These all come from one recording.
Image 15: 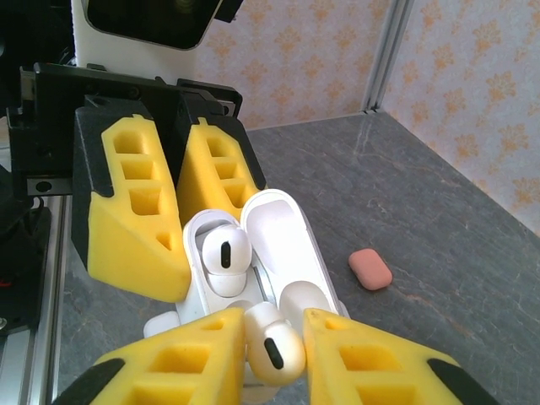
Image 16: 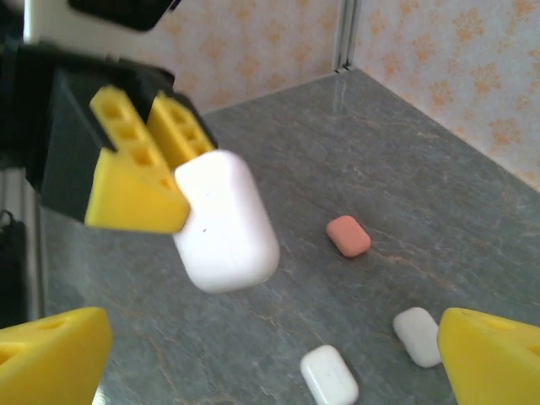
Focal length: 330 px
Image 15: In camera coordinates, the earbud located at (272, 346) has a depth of 0.084 m.
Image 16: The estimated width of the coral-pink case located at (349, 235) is 0.060 m.
